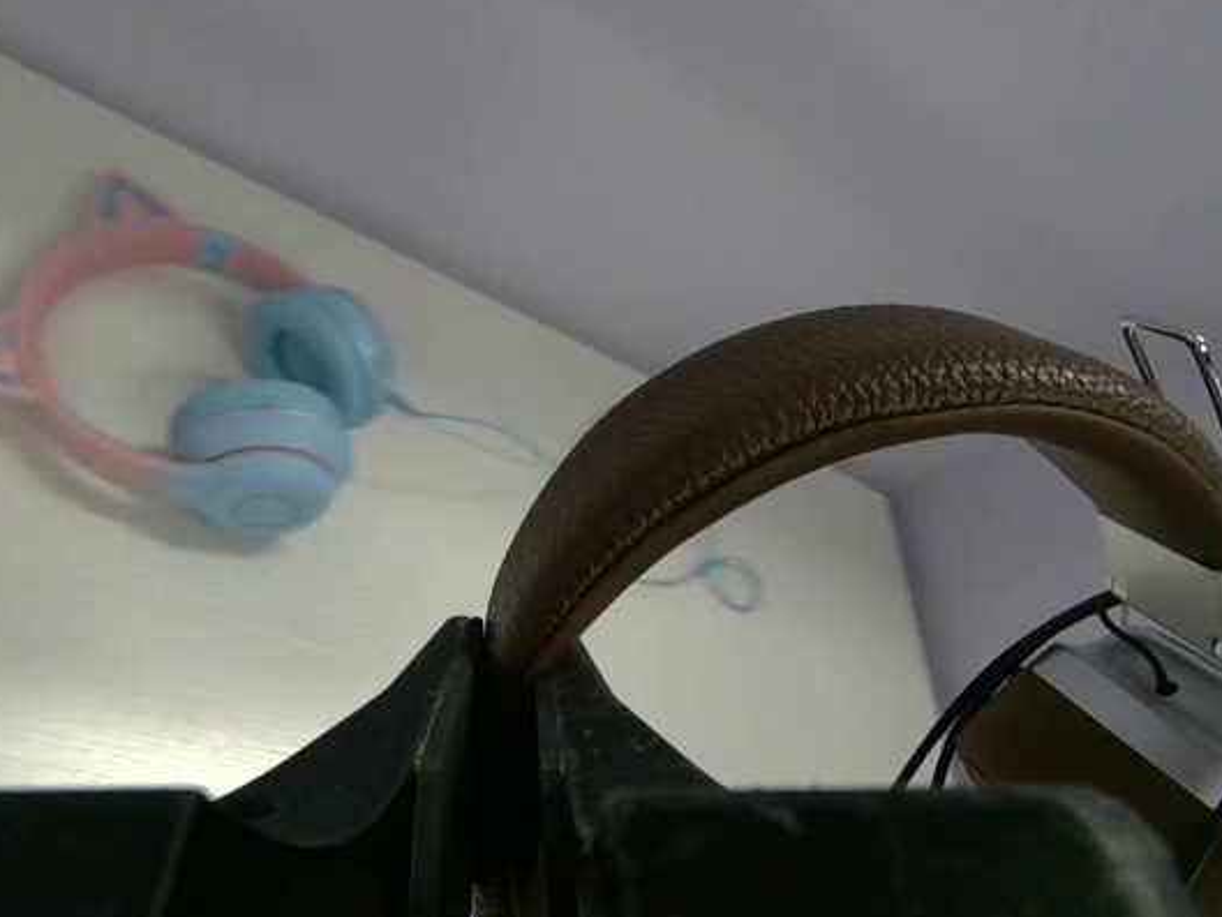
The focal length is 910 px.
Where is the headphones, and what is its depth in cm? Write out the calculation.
Position in the image: (257, 458)
Edges: (24, 281), (352, 450)
Apparent span = sqrt((352 - 24)**2 + (450 - 281)**2) = 369 px
Actual span ~ 17.5 cm
Depth = focal length * actual span / apparent span = 910 * 17.5 / 369 = 43.2 cm
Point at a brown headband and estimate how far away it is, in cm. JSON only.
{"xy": [802, 393], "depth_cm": 10.6}
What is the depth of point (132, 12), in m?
0.49
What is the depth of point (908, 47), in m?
0.52
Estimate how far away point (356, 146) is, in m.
0.57
